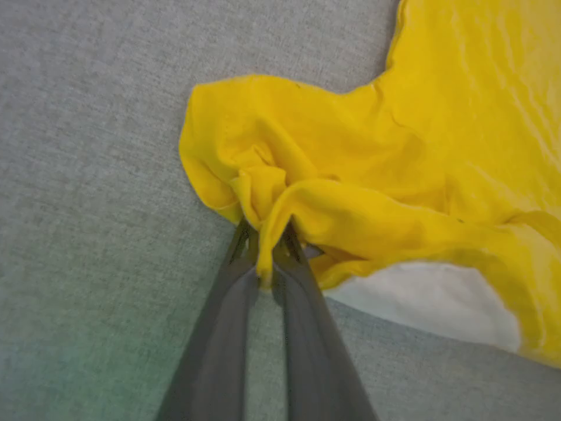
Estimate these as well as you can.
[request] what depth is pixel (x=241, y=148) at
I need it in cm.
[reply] Approx. 9.9 centimeters
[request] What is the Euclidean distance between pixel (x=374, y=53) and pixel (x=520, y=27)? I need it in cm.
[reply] Approx. 10.4 centimeters
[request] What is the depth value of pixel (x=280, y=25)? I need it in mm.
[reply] Approx. 116 millimeters
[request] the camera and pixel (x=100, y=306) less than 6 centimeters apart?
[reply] No
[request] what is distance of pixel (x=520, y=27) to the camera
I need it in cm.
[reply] Approx. 16.3 centimeters
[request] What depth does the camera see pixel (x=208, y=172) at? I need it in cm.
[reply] Approx. 9.7 centimeters
